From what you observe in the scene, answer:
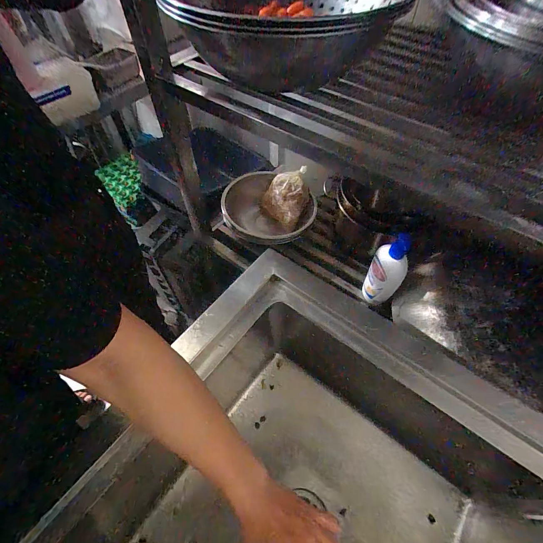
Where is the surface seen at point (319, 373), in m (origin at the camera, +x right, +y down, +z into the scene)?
(0.115, 0.243, 0.719)

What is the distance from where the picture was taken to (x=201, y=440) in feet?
1.104

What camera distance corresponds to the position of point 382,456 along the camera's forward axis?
25.37 inches

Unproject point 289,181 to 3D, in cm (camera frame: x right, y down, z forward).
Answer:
(4.9, -24.4, 81.3)

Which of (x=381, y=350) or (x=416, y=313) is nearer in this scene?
(x=381, y=350)

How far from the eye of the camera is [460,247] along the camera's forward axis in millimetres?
617

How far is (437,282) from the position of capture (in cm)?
61.1

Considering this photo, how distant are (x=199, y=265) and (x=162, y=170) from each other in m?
0.294

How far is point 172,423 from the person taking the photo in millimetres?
323

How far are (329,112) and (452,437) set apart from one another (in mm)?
701

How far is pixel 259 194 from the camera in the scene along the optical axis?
0.871 meters

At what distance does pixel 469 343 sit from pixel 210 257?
668 mm

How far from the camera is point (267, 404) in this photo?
0.721 metres

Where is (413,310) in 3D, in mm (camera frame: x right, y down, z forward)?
(295, 81, 623)

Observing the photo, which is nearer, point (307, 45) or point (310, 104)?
point (307, 45)

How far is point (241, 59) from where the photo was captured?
41.9cm

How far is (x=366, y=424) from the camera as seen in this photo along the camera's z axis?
0.674 m

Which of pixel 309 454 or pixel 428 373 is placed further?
pixel 309 454

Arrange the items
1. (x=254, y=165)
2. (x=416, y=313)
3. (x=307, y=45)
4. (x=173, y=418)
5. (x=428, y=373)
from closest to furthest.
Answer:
1. (x=173, y=418)
2. (x=307, y=45)
3. (x=428, y=373)
4. (x=416, y=313)
5. (x=254, y=165)

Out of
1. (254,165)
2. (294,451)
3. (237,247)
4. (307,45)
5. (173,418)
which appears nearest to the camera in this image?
(173,418)

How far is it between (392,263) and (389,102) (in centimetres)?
31.4

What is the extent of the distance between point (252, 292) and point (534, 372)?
47.1 centimetres

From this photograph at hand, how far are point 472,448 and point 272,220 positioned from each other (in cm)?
69.5
